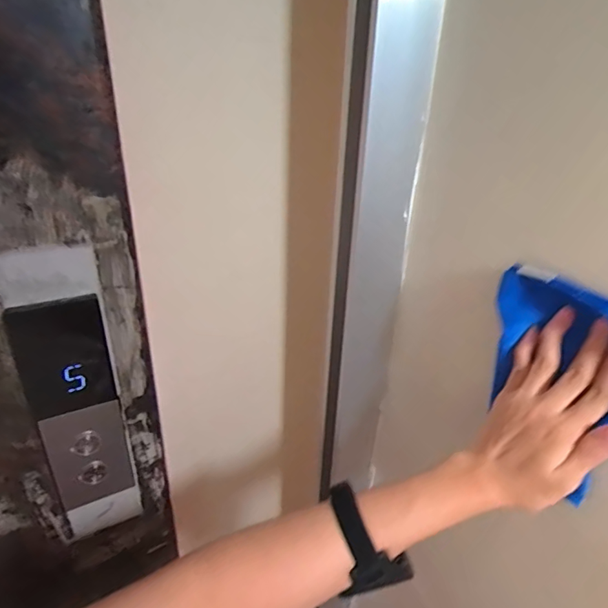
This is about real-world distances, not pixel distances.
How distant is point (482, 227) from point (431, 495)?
31.1 cm

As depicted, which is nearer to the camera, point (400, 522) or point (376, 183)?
point (400, 522)

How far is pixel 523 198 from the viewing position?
1.668ft

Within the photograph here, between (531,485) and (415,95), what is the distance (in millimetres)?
365

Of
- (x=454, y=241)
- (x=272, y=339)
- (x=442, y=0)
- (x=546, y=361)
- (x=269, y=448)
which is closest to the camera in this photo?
(x=546, y=361)

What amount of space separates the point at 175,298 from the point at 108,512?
30.8 centimetres

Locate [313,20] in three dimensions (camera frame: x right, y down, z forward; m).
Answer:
(0.014, -0.392, 0.606)

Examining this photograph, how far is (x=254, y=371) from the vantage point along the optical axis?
741 millimetres

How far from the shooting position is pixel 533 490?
349 millimetres

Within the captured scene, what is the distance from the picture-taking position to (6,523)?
22.00 inches

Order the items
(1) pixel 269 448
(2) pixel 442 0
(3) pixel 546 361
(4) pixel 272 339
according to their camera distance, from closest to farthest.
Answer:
(3) pixel 546 361, (2) pixel 442 0, (4) pixel 272 339, (1) pixel 269 448

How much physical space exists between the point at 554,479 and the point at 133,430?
0.484 metres

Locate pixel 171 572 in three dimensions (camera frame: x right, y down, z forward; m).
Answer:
(-0.097, 0.197, 0.336)

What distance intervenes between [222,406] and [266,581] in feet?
1.377

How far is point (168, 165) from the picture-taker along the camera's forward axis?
50.2cm

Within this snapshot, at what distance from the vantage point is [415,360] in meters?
0.585

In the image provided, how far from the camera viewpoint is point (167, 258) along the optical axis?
0.564 metres

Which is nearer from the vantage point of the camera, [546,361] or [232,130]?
[546,361]

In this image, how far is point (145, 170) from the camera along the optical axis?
0.494 metres

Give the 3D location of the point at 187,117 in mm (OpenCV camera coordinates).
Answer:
(-130, -209, 496)

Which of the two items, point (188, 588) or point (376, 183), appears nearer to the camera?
point (188, 588)

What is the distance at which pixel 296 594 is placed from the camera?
1.126ft

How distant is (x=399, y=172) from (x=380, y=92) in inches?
3.32
